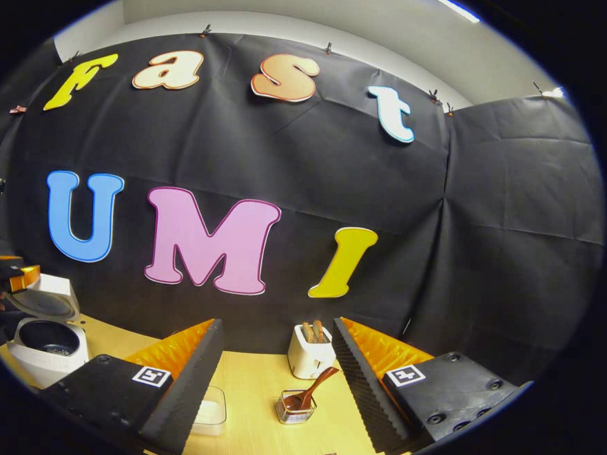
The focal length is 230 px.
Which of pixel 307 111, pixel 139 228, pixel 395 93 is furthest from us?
pixel 395 93

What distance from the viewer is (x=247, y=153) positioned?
0.55 m

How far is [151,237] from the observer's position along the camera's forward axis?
48.6 centimetres

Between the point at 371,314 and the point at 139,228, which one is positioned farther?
the point at 371,314

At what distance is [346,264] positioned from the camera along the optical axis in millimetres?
706

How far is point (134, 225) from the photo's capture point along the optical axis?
1.518 ft

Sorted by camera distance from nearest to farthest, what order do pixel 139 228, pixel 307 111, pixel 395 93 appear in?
pixel 139 228
pixel 307 111
pixel 395 93

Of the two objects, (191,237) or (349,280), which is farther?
(349,280)

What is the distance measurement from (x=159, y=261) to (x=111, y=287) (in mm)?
239

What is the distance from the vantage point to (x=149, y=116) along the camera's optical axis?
43.0 centimetres

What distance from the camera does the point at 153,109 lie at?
42.9cm

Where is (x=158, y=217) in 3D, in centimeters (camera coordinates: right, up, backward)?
(-37.0, 2.9, -48.0)

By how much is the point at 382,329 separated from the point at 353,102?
96.6cm

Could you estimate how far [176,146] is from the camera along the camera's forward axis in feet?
1.56

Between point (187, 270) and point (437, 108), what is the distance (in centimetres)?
132.9

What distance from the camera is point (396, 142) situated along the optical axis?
0.70 m

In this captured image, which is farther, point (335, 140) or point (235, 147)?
point (335, 140)

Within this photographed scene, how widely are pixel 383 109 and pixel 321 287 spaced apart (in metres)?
0.76

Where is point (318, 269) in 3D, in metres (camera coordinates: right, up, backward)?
(0.049, -0.148, -0.676)

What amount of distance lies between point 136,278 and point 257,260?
0.38 meters

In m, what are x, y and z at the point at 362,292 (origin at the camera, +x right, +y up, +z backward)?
(0.222, -0.272, -0.767)

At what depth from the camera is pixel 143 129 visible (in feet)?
1.41

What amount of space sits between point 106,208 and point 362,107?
34.94 inches
